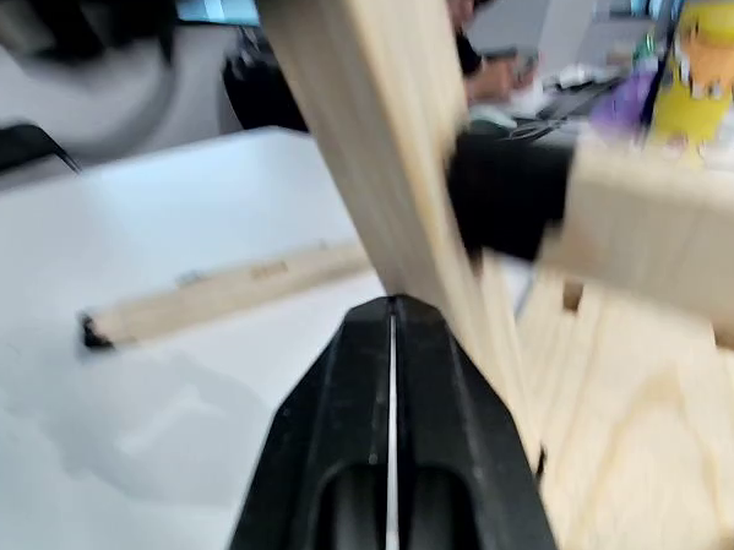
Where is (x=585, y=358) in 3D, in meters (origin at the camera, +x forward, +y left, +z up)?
(0.213, -0.129, -0.049)

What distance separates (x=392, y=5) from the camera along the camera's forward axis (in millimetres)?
78

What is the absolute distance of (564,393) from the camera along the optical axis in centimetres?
19.2

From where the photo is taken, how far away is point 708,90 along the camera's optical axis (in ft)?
1.436

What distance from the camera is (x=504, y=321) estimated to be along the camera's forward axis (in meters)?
0.126

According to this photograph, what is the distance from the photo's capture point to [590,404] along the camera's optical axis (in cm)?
18.4

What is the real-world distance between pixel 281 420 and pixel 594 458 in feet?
0.541

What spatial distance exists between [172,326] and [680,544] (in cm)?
31.0

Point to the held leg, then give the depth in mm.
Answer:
[376, 141], 80 mm

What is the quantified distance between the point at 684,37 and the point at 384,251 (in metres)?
0.566

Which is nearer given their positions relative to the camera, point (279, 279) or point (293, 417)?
point (293, 417)

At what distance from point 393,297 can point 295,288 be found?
22.9cm

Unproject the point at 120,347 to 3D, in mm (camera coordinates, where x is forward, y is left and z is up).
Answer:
(267, 174, -51)

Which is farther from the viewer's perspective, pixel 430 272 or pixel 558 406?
pixel 558 406

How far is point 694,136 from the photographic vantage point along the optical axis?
469 millimetres

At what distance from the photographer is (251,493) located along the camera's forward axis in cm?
5.5

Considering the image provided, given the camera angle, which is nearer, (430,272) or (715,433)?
(430,272)

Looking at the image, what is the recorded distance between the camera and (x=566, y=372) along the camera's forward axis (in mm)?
205
